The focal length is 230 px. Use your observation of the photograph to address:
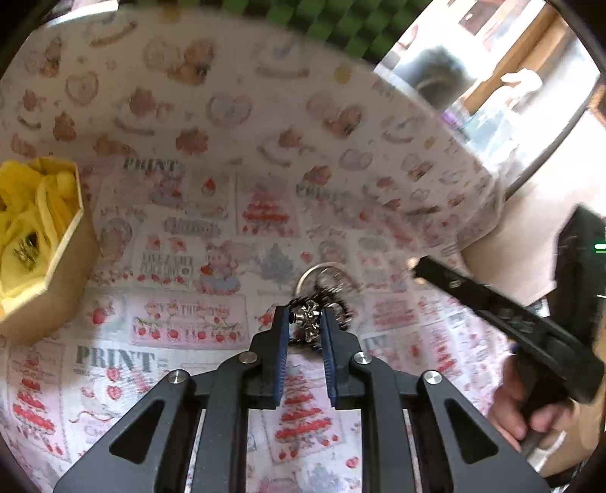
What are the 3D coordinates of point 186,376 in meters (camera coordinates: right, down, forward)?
(-0.038, 0.041, 0.063)

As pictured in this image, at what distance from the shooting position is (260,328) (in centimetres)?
14.2

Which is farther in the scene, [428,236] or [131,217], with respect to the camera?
[428,236]

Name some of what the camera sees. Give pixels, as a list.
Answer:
- tan octagonal box [72, 262]
- dark beaded strand [341, 303]

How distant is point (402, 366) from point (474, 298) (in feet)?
0.307

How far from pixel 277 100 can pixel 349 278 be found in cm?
15.9

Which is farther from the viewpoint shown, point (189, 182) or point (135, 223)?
point (189, 182)

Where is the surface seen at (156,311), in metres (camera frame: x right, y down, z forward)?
(-0.084, 0.034, 0.113)

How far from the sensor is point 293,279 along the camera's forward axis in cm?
17.3

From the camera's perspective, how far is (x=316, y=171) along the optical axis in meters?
0.229

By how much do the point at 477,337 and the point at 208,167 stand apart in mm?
404

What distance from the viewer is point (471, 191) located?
0.301 m

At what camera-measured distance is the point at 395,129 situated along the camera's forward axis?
0.625 ft

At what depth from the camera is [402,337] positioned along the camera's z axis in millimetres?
192

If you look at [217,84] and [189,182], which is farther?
[189,182]

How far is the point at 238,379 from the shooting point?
0.210 ft

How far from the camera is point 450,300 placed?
0.257 metres

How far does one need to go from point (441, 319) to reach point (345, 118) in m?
0.239
